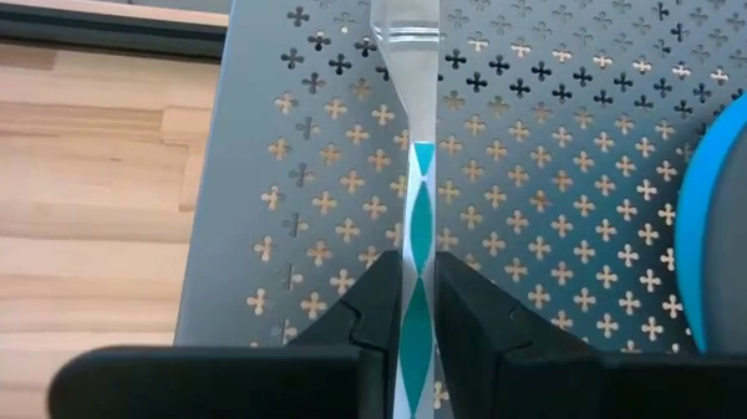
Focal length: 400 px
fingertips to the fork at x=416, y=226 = 1 cm
